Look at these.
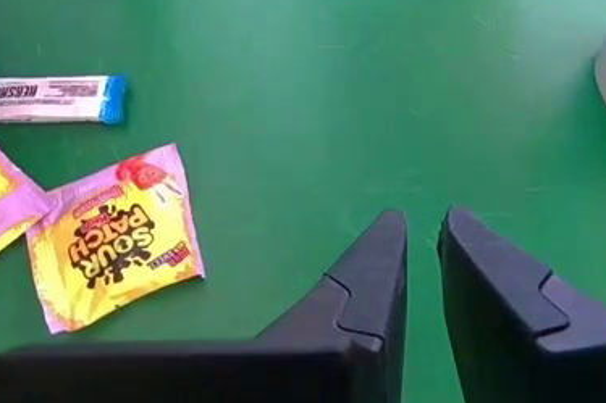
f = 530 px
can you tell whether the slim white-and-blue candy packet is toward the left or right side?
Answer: left
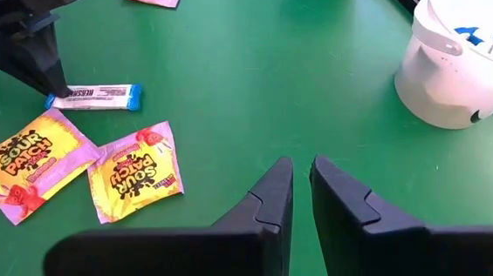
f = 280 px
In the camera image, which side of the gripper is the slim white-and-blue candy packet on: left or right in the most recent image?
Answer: left
